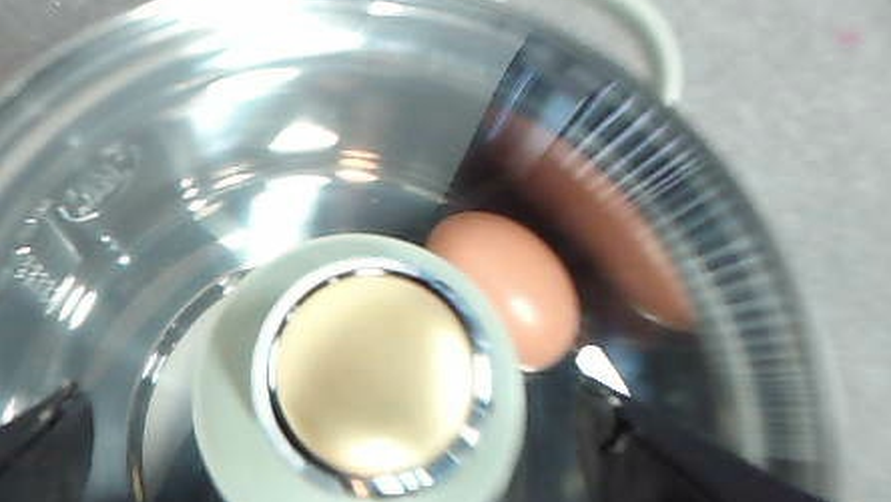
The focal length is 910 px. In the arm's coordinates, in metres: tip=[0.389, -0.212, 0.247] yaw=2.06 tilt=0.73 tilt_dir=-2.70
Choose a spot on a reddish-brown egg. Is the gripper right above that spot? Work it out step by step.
Reddish-brown egg: at (510, 282)
Where the gripper would land: (325, 448)
Offset right in the image ≈ 0.062 m
Offset up in the image ≈ 0.066 m
Image right, in the arm's axes = (cos(yaw), sin(yaw)) = (cos(2.06), sin(2.06)) = (-0.470, 0.883)
Image up, in the arm's axes = (-sin(yaw), cos(yaw)) = (-0.883, -0.470)
Move = offset right · image right + offset up · image up = 0.062 · (-0.470, 0.883) + 0.066 · (-0.883, -0.470) = (-0.087, 0.024) m
Goal = tip + move = (0.389, -0.212) + (-0.087, 0.024) = (0.302, -0.188) m
Distance to move = √((-0.087)² + 0.024²) = 0.090 m
Lined up (within 0.02 m)? 0.090 ≥ 0.02, so no
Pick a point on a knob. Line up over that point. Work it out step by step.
Knob: at (370, 394)
Where the gripper would land: (325, 448)
Offset right in the image ≈ 0.009 m
Offset up in the image ≈ 0.010 m
Image right, in the arm's axes = (cos(yaw), sin(yaw)) = (cos(2.06), sin(2.06)) = (-0.470, 0.883)
Image up, in the arm's axes = (-sin(yaw), cos(yaw)) = (-0.883, -0.470)
Move = offset right · image right + offset up · image up = 0.009 · (-0.470, 0.883) + 0.010 · (-0.883, -0.470) = (-0.013, 0.003) m
Goal = tip + move = (0.389, -0.212) + (-0.013, 0.003) = (0.376, -0.209) m
Distance to move = √((-0.013)² + 0.003²) = 0.013 m
Lined up to begin with (within 0.02 m)? 0.013 < 0.02, so yes
